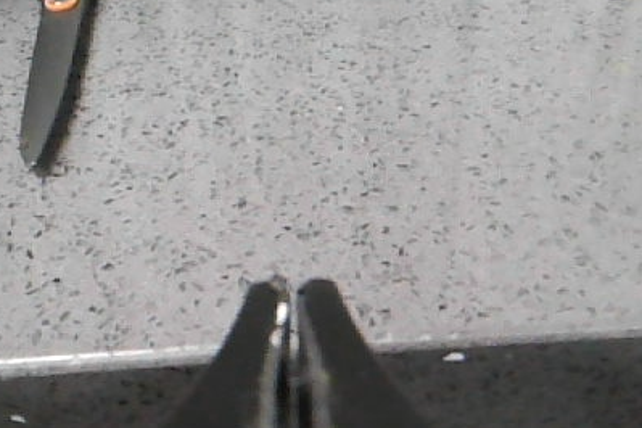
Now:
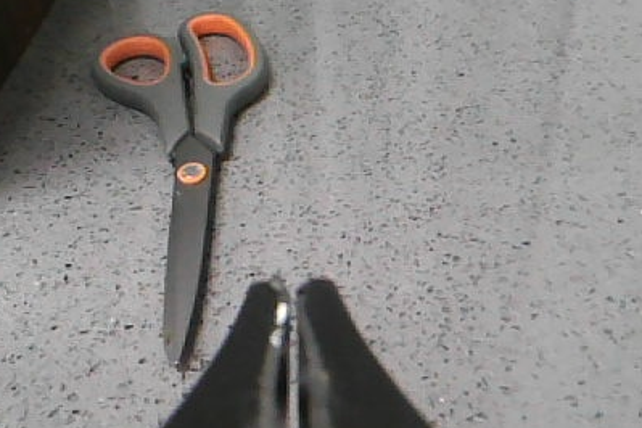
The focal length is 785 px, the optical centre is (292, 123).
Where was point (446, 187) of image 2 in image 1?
[343, 7]
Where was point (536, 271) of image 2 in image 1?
[436, 68]
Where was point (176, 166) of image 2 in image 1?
out of view
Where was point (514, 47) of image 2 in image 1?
out of view
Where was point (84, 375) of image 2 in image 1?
out of view
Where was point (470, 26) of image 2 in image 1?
out of view
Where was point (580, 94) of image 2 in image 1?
out of view
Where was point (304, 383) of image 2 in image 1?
on the gripper
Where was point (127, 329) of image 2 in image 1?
out of view
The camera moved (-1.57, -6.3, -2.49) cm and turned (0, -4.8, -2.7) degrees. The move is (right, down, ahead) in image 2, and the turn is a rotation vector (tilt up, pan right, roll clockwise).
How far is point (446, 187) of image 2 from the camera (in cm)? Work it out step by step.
Same point in image 1: (343, 7)
Lens distortion: small
With the camera's turn undone = (343, 7) rotated by (0, 4.8, 2.7) degrees = (415, 10)
Disparity in y = 10 - 187 = -177 px
Pixels from centre = 10 - 123 = -113 px
Depth = (focal length × move down - pixels from centre × move ahead) / disparity = (785 × (-6.3) - (-113) × (-2.49)) / (-177) = (-4945.5 - 281.37) / (-177) = -5226.87 / (-177) = 29.5 cm
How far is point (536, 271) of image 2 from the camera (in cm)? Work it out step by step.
Same point in image 1: (436, 68)
Lens distortion: small
With the camera's turn undone = (436, 68) rotated by (0, 4.8, 2.7) degrees = (508, 75)
Disparity in y = 75 - 271 = -196 px
Pixels from centre = 75 - 123 = -48 px
Depth = (focal length × move down - pixels from centre × move ahead) / disparity = (785 × (-6.3) - (-48) × (-2.49)) / (-196) = (-4945.5 - 119.52) / (-196) = -5065.02 / (-196) = 25.8 cm
